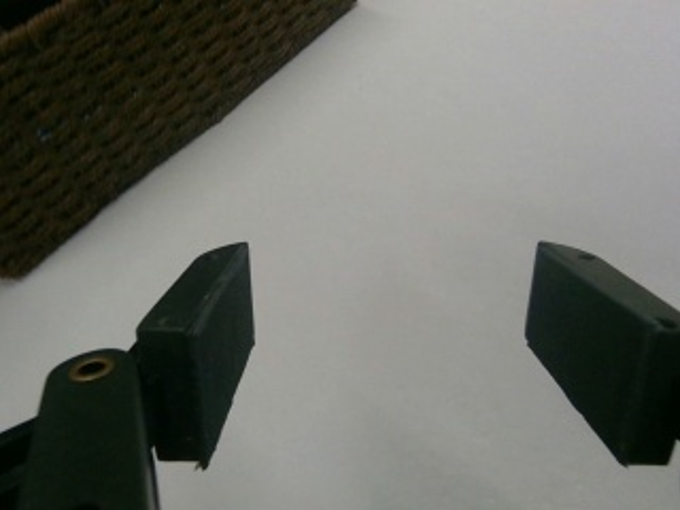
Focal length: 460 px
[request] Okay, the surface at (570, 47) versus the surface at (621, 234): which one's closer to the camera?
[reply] The nearer one is the surface at (621, 234).
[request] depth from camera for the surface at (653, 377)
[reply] I'd estimate 6.9 cm.
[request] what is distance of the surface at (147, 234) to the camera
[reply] Around 31.4 cm.
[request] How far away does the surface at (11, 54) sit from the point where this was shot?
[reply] 26.7 cm.
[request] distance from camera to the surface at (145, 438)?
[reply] Its depth is about 5.6 cm.
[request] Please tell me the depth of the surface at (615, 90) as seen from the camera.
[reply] Depth: 27.4 cm.
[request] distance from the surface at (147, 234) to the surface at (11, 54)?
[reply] Just about 12.7 cm.
